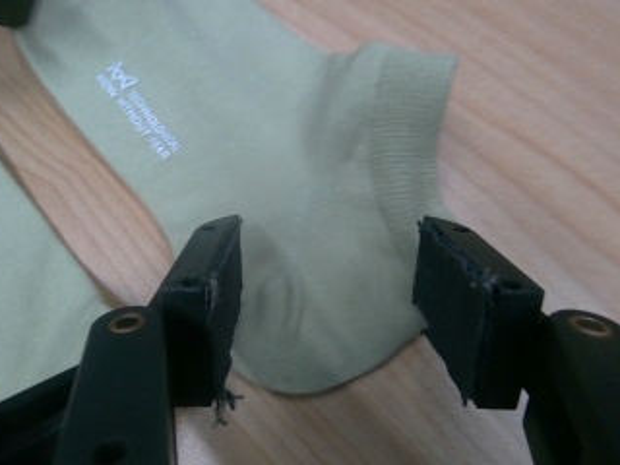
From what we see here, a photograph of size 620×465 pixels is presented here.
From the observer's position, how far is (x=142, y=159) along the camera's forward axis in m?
0.13

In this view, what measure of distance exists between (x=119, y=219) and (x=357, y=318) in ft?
0.24

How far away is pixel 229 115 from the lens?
134 mm

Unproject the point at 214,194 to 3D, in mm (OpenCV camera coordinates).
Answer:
(-29, -11, 124)

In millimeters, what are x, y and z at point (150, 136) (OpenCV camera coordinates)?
(-51, -31, 132)

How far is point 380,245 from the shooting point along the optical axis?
0.389ft

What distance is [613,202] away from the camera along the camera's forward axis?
0.12 metres

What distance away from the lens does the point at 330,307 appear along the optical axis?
11.2cm

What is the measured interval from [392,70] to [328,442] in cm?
10.2

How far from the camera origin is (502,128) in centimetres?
13.3

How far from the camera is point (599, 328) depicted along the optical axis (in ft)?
0.23

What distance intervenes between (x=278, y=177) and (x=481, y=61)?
80 mm

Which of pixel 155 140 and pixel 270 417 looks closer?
pixel 270 417

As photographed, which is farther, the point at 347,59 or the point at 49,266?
the point at 347,59

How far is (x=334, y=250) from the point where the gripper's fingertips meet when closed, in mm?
7

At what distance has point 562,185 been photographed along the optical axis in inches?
4.95

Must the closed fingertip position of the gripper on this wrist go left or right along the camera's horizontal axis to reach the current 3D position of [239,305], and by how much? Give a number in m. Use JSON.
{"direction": "left", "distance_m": 0.020}

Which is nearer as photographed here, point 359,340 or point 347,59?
point 359,340

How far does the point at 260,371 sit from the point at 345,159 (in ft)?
0.21

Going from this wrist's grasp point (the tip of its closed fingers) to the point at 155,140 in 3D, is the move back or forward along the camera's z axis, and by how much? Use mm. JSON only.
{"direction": "forward", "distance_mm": 18}

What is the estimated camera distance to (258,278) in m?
0.11

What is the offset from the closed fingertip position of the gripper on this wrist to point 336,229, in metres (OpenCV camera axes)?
(0.005, -0.009, 0.007)

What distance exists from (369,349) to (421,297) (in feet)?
0.06

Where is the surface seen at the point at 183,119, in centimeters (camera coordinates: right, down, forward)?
(-4.1, -3.7, 13.4)

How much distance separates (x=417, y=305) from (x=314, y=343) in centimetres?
2.8
